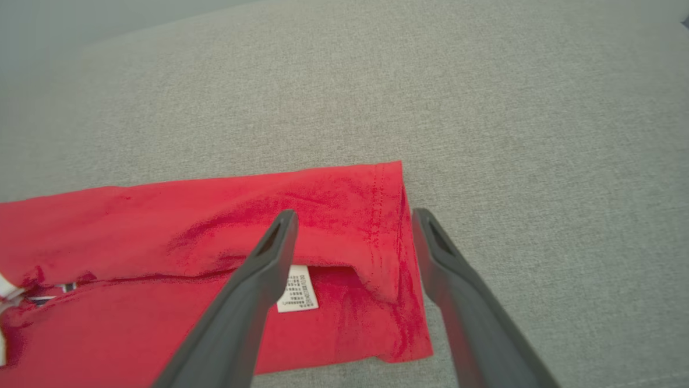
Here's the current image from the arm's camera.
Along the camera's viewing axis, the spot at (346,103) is 245 millimeters out.
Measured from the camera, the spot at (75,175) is 251 millimeters away.
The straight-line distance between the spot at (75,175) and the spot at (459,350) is 332 millimeters.
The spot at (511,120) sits 219 millimeters from the camera.
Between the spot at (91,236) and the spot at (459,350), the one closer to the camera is the spot at (459,350).
